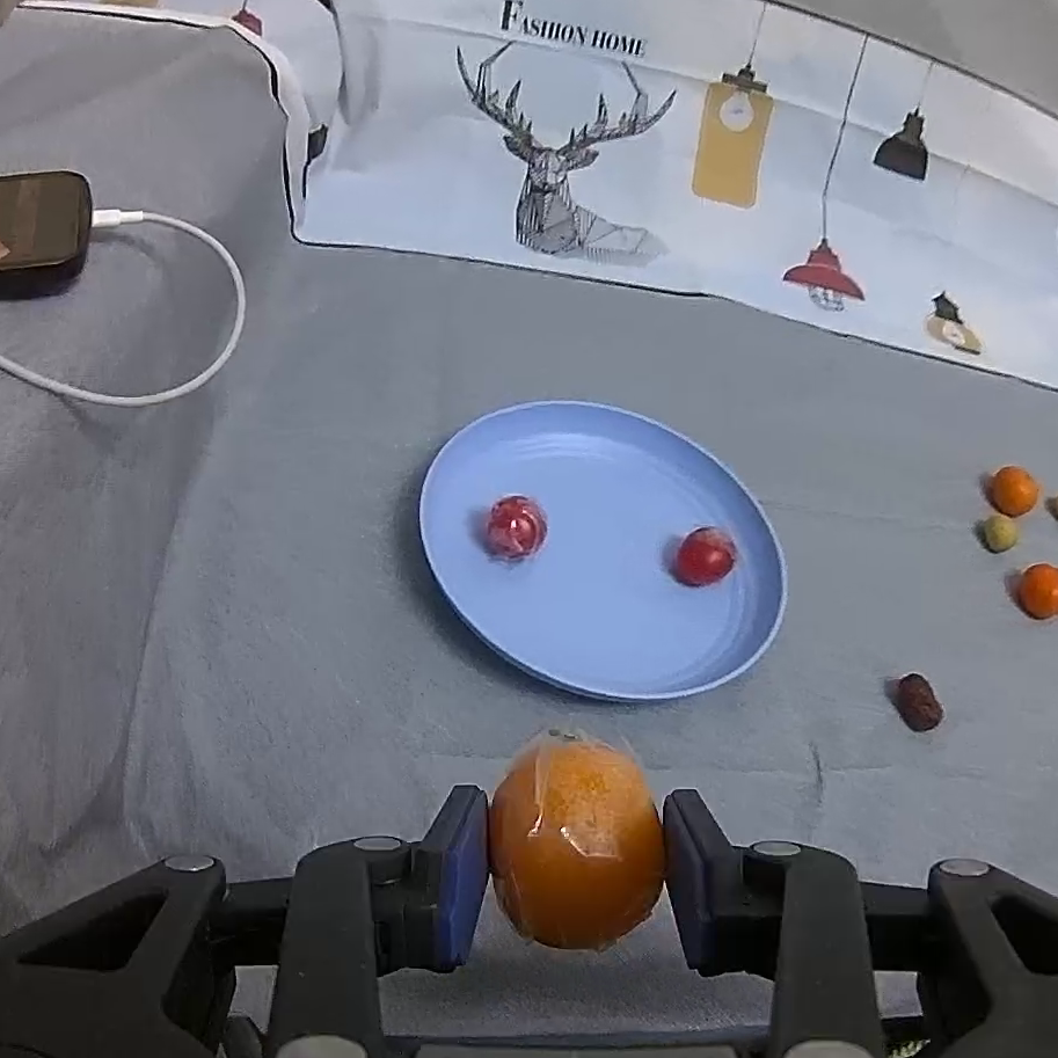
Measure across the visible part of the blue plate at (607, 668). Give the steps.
Real size ~ 19.7 cm
Opposite edges: (423, 480), (778, 627)
Apparent size = sqrt((778 - 423)**2 + (627 - 480)**2) = 384 px
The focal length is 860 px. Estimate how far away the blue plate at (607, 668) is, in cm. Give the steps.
Distance = focal length * real size / apparent size = 860 * 19.7 / 384 = 44.1 cm
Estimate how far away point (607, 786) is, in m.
0.14
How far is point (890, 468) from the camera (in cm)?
57.5
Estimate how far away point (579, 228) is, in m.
0.64
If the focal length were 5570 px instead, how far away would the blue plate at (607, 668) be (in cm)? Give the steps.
Distance = focal length * real size / apparent size = 5570 * 19.7 / 384 = 285.8 cm
